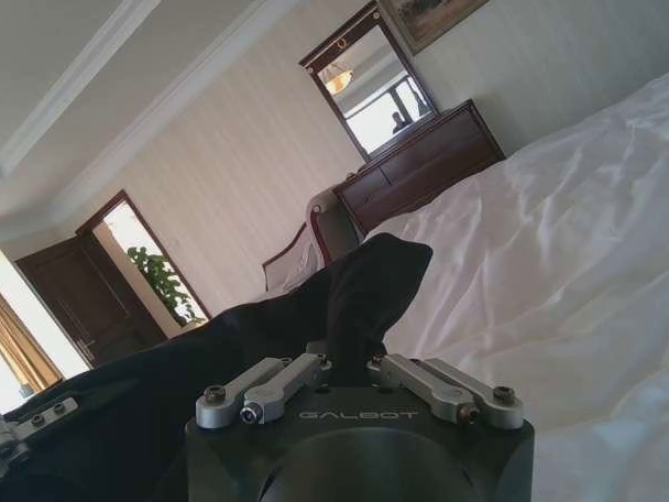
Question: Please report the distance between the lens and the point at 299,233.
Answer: roughly 3.87 metres

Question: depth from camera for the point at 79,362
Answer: roughly 4.03 metres

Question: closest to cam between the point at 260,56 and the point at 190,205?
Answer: the point at 260,56

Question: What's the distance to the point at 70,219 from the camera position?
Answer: roughly 4.59 metres

